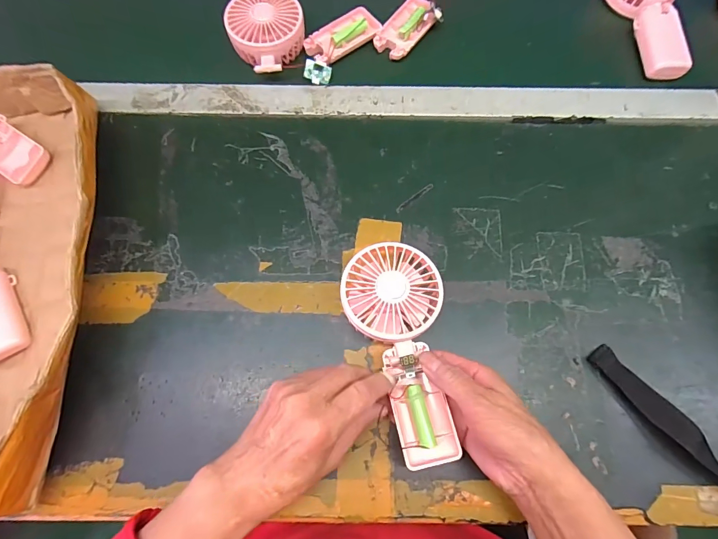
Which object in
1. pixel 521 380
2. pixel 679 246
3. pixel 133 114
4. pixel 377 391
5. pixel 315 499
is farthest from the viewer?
pixel 133 114

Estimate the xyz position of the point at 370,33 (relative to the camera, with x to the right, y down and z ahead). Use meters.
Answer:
(0.014, -0.285, 0.454)

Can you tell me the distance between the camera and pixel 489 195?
0.40 m

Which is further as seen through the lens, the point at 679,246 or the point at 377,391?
the point at 679,246

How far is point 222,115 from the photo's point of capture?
426mm

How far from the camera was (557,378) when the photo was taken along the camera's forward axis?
0.34 metres

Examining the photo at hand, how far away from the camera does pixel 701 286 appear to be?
370mm

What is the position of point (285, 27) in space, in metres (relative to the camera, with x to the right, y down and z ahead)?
(-0.082, -0.270, 0.420)

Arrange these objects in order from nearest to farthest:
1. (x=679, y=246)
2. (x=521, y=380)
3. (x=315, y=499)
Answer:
(x=315, y=499), (x=521, y=380), (x=679, y=246)

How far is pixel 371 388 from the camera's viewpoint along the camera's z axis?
271mm

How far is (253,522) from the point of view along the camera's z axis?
24.9 cm

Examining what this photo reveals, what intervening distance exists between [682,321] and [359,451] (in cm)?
32.9

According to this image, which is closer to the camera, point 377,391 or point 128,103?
point 377,391

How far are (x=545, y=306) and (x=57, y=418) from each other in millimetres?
435

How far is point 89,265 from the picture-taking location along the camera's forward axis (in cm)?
36.8

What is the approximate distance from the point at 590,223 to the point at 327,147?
0.29m

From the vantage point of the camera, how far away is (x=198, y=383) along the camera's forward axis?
337 millimetres

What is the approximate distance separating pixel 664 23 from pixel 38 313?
73.8cm

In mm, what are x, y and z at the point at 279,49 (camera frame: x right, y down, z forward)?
(-90, -249, 425)

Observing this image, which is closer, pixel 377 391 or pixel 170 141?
pixel 377 391

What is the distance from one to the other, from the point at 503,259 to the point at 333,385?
218mm

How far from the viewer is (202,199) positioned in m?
0.40

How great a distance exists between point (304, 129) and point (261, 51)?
0.332ft
